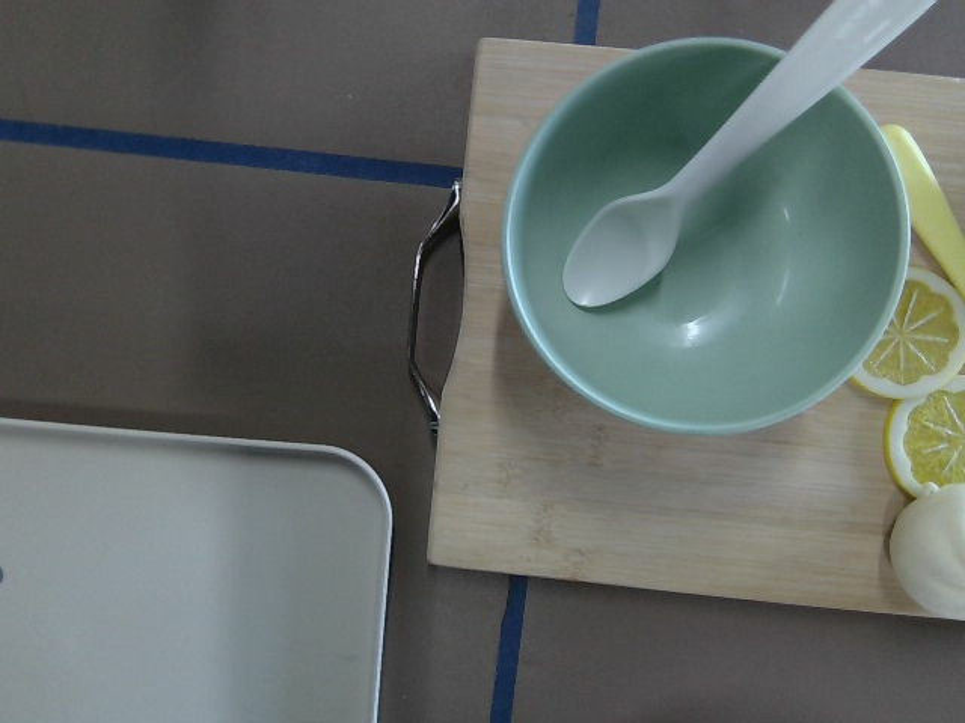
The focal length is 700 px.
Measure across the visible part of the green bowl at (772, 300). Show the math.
True size ~ 13.6 cm
Edge pixels: (536, 136), (875, 341)
Size in the image = sqrt((875 - 536)**2 + (341 - 136)**2) = 396 px
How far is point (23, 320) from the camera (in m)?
0.333
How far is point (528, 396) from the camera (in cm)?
31.4
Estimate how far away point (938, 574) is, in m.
0.287
